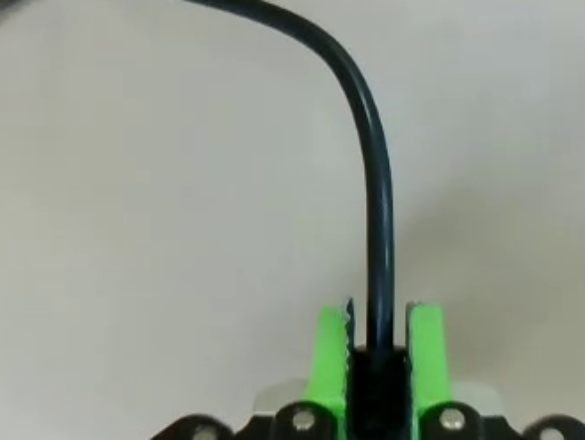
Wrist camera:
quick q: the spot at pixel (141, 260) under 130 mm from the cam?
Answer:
no
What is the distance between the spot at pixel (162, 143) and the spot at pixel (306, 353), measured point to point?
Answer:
I get 116 mm.
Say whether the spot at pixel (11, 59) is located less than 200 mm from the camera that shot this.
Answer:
no
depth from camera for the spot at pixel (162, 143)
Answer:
Maybe 290 mm.
